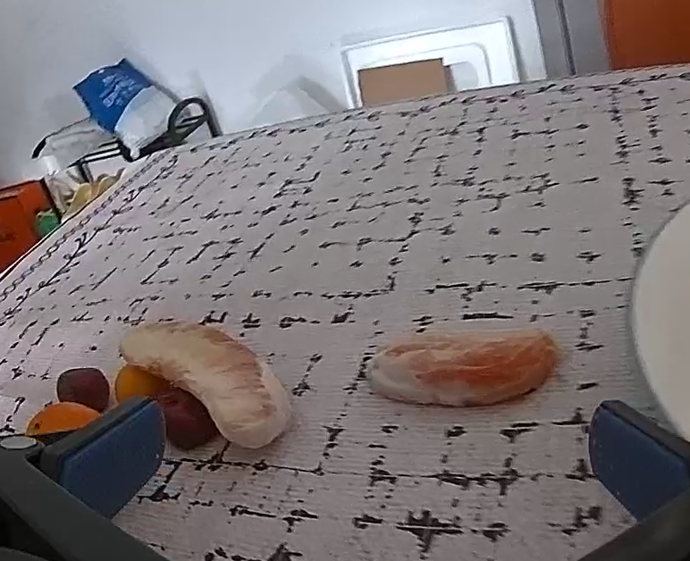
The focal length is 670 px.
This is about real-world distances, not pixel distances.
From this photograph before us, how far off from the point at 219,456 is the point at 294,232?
6.47 inches

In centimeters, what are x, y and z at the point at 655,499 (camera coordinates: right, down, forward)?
(4.9, 3.6, 9.5)

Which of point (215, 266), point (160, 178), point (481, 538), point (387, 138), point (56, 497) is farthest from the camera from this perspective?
point (160, 178)

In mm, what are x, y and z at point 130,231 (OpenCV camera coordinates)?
(-155, -34, 465)

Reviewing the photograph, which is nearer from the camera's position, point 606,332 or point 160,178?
point 606,332

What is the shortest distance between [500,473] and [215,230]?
0.27m

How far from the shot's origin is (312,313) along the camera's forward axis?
0.30m

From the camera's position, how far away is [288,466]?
228mm

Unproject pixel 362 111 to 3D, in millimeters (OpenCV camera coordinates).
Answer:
(14, -141, 546)

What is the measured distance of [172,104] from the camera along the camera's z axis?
1946mm

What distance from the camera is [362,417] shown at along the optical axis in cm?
23.9

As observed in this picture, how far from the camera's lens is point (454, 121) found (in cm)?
46.8

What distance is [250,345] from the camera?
29.7 centimetres

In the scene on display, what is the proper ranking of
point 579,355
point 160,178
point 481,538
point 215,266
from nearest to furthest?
point 481,538, point 579,355, point 215,266, point 160,178

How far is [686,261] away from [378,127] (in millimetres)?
325

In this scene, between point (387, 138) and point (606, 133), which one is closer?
point (606, 133)

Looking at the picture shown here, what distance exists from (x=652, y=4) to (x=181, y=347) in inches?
22.97

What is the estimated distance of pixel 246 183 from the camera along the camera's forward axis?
18.58 inches

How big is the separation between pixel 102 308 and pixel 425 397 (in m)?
0.21

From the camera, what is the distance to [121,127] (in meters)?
1.83

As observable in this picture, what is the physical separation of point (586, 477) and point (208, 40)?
1.92 meters

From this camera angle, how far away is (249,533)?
0.675 ft

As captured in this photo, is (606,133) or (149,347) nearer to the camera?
(149,347)
